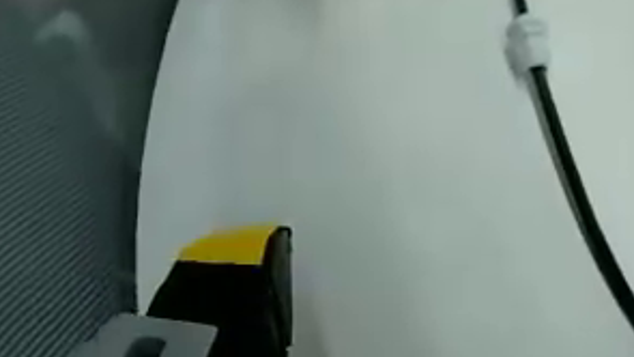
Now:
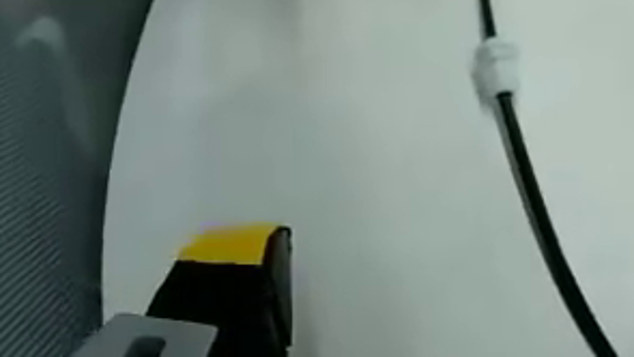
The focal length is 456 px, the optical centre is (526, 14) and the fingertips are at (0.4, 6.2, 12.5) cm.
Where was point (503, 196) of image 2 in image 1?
[537, 169]
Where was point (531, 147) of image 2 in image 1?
[564, 119]
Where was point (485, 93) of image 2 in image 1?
[518, 67]
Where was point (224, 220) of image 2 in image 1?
[236, 216]
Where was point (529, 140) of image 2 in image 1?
[562, 113]
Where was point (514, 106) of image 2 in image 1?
[548, 79]
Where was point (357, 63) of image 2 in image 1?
[388, 44]
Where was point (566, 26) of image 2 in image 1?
[595, 3]
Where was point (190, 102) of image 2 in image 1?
[216, 91]
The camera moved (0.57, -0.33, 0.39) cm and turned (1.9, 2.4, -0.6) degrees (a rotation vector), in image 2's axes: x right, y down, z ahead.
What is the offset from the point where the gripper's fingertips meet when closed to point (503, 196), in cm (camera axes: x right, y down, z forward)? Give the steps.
In image 1: (537, 169)
Lens distortion: too large to triangulate
Depth by eye ≈ 20.0 cm
Right of the camera ≈ -1.0 cm
Down from the camera ≈ 8.5 cm
From the fingertips = (right, down, depth) - fingertips = (-1.0, 8.5, 20.0) - (0.4, 6.2, 12.5) = (-1.4, 2.3, 7.5) cm
Between the fingers? no
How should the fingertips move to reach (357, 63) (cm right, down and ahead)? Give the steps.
In image 1: (388, 44)
Lens distortion: small
Corrected for the turn = (388, 44) rotated by (-1.9, -2.4, 0.6) degrees = (366, 58)
Parallax in x = 366 - 357 = 9 px, too small to triangulate
Depth by eye ≈ 25.1 cm
Right of the camera ≈ -9.8 cm
Down from the camera ≈ 2.8 cm
From the fingertips = (right, down, depth) - fingertips = (-9.8, 2.8, 25.1) - (0.4, 6.2, 12.5) = (-10.2, -3.4, 12.6) cm
Between the fingers? no
